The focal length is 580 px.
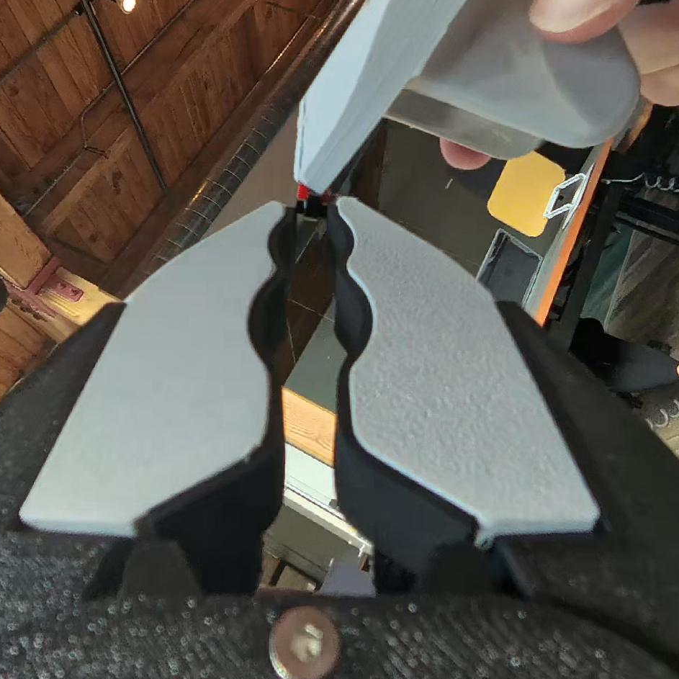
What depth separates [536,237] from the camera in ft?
7.827

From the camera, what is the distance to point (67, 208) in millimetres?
3106

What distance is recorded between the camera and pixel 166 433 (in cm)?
7.5

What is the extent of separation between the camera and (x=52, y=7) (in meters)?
2.670

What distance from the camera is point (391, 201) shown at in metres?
4.750

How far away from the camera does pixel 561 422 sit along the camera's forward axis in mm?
79

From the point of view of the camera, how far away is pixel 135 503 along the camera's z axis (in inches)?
2.68

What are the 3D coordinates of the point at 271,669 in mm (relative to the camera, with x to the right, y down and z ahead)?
(-6, 27, 54)

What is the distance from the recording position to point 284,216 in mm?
116

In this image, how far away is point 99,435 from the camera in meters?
0.075
